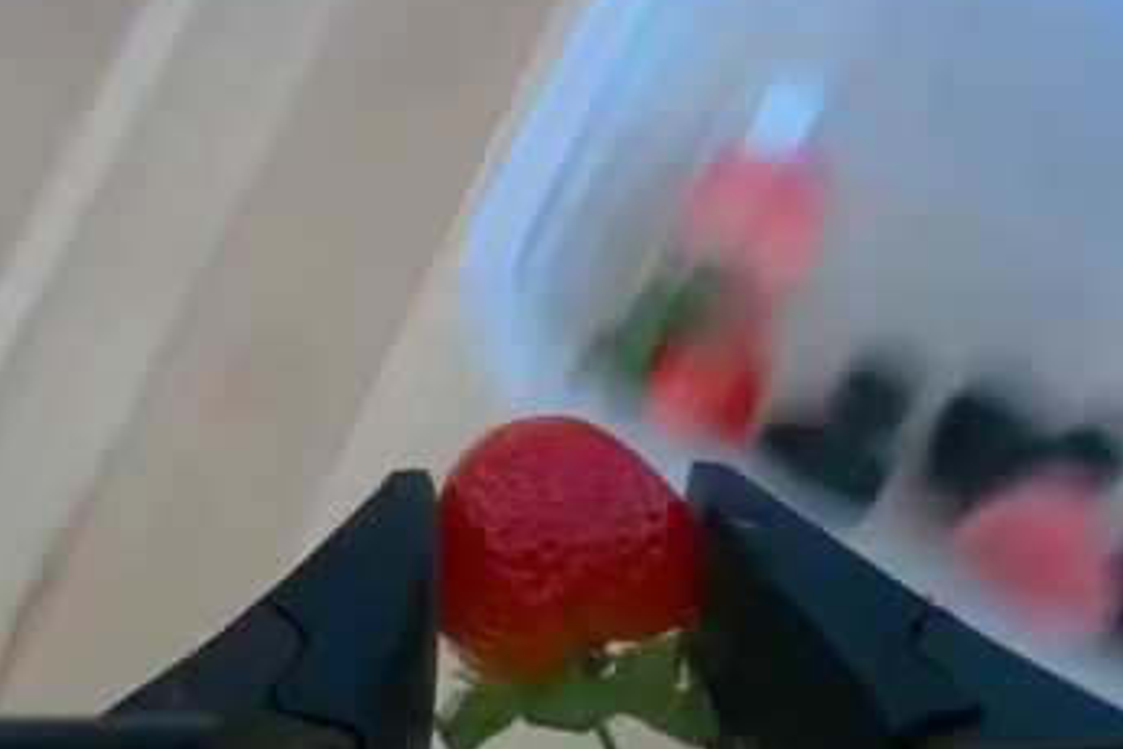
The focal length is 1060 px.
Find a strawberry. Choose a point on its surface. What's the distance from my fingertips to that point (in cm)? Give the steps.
Where the fingertips would meet: pixel (565, 526), depth ≈ 11.0 cm
Strawberry: pixel (564, 522), depth ≈ 9.2 cm
Ahead = object depth − fingertip depth = 9.2 − 11.0 = -1.8 cm
Right of the fingertips ≈ -0.2 cm
Down from the fingertips ≈ -0.3 cm
Straight-line distance = √(ahead² + right² + down²) = √((-1.8)² + (-0.2)² + (-0.3)²) = 1.8 cm
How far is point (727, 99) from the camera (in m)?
0.243
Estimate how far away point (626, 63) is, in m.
0.246
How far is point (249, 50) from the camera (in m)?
0.256
